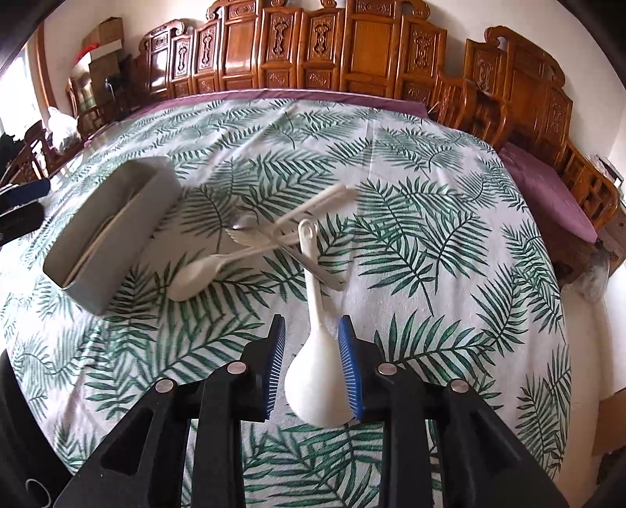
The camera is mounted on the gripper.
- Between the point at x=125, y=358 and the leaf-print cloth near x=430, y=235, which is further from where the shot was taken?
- The leaf-print cloth near x=430, y=235
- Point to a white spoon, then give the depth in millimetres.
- x=195, y=274, 192 mm
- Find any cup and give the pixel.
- I don't see the cup anywhere in the frame.
